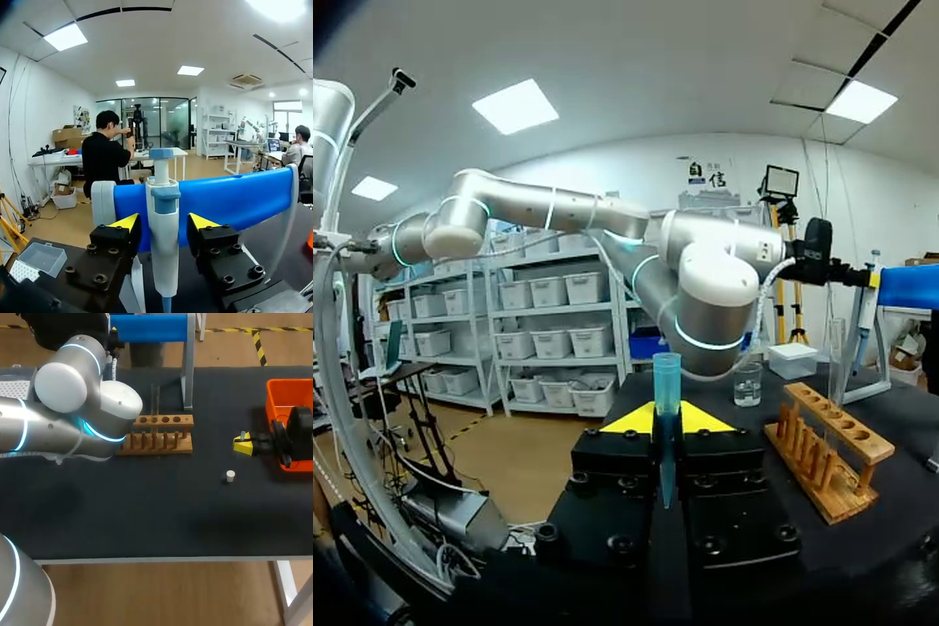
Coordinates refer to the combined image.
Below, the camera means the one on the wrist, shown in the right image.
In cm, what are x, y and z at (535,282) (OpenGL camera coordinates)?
(-75.6, 24.6, -218.7)

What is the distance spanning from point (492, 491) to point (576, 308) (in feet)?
4.74

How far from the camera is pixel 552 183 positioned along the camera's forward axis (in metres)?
2.63

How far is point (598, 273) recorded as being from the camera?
2089mm

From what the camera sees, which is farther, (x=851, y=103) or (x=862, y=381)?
(x=851, y=103)

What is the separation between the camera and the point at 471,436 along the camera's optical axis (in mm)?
1866

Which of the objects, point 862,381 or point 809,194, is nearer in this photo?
point 862,381

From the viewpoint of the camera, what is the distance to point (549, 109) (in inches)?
70.54

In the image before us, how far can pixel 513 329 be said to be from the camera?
271.2 cm

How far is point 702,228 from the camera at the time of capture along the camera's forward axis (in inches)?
14.82

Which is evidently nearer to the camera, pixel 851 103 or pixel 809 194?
pixel 851 103

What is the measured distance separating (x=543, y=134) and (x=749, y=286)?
2.79m

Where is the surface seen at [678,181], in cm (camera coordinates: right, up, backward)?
(47.5, 126.0, -239.5)

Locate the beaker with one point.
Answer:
(747,382)

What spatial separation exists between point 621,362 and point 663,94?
2214mm

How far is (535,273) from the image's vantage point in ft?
8.58

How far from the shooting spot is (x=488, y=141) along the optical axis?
2162 mm

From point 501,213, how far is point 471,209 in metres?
0.07
